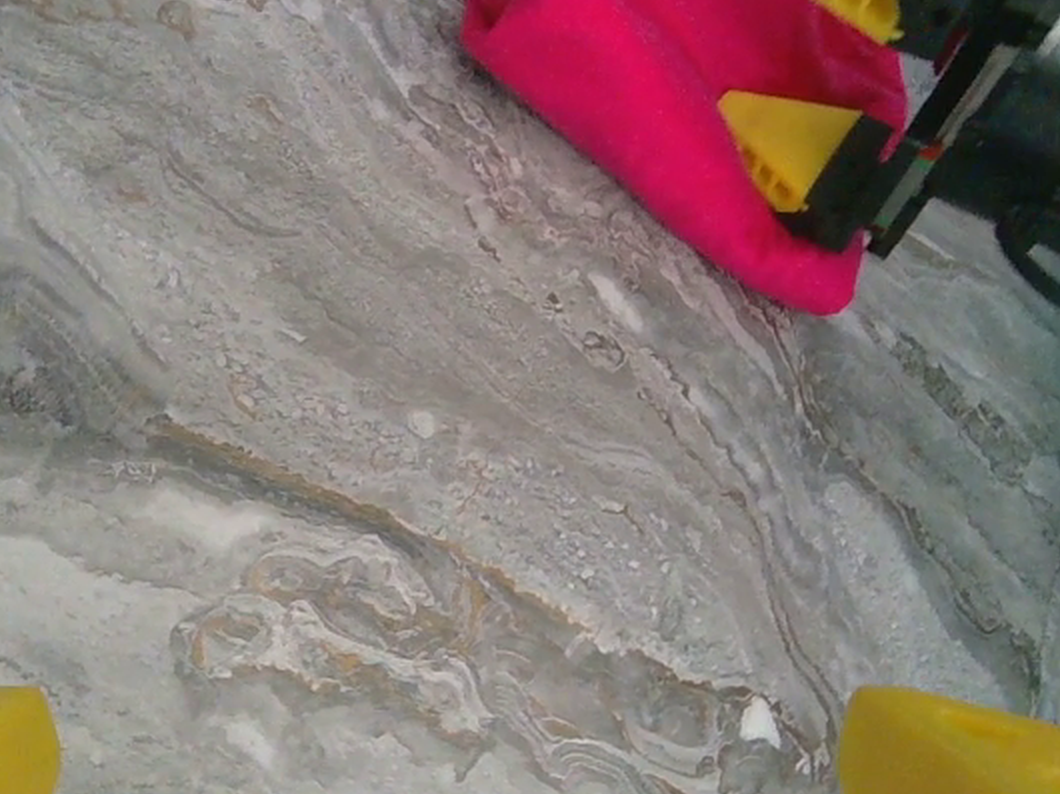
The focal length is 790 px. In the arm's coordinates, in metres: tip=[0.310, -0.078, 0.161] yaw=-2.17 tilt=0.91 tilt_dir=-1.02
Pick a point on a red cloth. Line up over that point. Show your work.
Red cloth: at (621, 47)
Spot straight below the gripper: (201, 730)
Gap right in the image ~ 0.118 m
Gap up in the image ~ 0.242 m
Image right, in the arm's axes = (cos(yaw), sin(yaw)) = (cos(-2.17), sin(-2.17)) = (-0.564, -0.826)
Image up, in the arm's axes = (-sin(yaw), cos(yaw)) = (0.826, -0.564)
Move = gap right * image right + gap up * image up = 0.118 * (-0.564, -0.826) + 0.242 * (0.826, -0.564) = (0.133, -0.234) m
Goal = tip + move = (0.310, -0.078) + (0.133, -0.234) = (0.443, -0.312) m
Length of the move = sqrt(0.133**2 + (-0.234)**2) = 0.269 m
Lined up already (within 0.02 m)? 0.269 >= 0.02, so no
